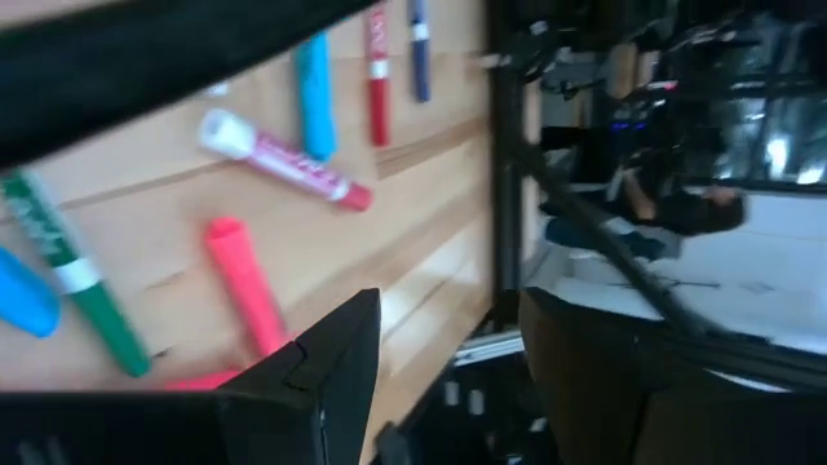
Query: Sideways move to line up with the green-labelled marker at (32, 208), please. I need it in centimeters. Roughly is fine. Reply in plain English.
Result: Relative to the jaws, the side-to-side position of the green-labelled marker at (32, 208) is 14 cm to the left.
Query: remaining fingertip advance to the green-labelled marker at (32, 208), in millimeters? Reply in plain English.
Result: Measured along the approach axis, the fingertips are short of the green-labelled marker at (32, 208) by 38 mm.
